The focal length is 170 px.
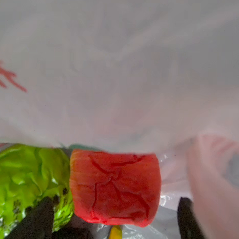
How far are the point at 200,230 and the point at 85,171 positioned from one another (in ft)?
0.235

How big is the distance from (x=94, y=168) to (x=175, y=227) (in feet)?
0.363

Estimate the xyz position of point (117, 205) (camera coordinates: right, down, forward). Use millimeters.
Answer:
(-2, 52, 116)

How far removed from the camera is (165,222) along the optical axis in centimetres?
17.1

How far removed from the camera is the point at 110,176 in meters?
0.116

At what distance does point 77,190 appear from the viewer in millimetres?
117

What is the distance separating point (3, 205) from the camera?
0.360 feet

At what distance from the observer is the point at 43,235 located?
85mm

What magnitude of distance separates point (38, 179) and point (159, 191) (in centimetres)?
8.3

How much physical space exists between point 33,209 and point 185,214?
0.074 meters

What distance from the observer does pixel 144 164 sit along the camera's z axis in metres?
0.118

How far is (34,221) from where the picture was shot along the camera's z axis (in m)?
0.077

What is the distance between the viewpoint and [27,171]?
0.120 meters

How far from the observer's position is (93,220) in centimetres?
11.9

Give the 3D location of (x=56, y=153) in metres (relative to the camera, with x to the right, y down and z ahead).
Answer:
(-0.051, 0.025, 0.139)

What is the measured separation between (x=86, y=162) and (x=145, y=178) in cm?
4.1

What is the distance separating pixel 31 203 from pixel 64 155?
0.129ft

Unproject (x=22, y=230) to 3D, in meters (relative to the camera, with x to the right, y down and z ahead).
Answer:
(-0.039, 0.041, 0.071)
